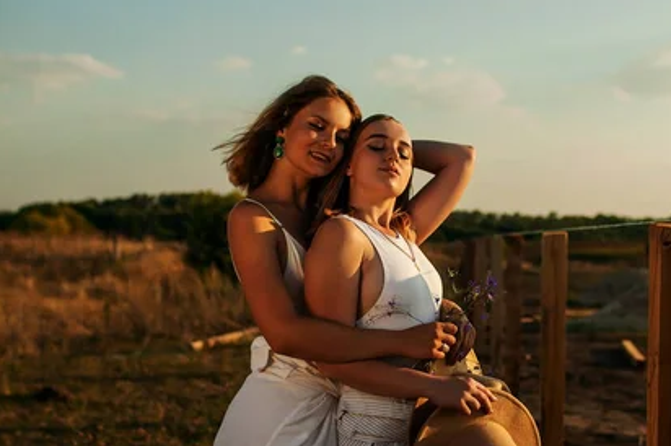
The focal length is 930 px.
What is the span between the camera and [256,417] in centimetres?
272

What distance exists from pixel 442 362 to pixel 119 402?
22.8 feet

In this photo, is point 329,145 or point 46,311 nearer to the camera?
point 329,145

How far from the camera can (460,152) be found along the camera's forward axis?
328 cm

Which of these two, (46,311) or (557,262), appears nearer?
(557,262)

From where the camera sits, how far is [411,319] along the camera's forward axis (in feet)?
8.48

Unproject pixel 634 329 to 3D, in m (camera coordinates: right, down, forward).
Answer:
(5.19, 1.85, 15.84)

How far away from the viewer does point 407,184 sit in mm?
3007

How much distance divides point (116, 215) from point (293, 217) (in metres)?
48.1

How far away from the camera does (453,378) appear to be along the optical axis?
2472 mm

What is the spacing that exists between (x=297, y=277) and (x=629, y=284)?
19319mm

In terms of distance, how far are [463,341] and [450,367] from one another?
85 millimetres

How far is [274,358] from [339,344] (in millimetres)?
344

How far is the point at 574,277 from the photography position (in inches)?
1117

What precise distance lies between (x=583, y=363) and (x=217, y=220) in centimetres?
1063

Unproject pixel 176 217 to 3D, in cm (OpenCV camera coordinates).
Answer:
(-781, -27, 4622)

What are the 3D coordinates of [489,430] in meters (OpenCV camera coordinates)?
(0.41, 0.56, 2.44)

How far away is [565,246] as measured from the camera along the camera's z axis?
496 cm

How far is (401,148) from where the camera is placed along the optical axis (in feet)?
9.15

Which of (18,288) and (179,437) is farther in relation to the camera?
(18,288)

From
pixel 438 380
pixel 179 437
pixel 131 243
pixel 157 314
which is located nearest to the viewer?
pixel 438 380

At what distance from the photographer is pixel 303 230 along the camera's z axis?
2.94 metres

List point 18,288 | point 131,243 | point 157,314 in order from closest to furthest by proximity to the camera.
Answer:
point 157,314
point 18,288
point 131,243
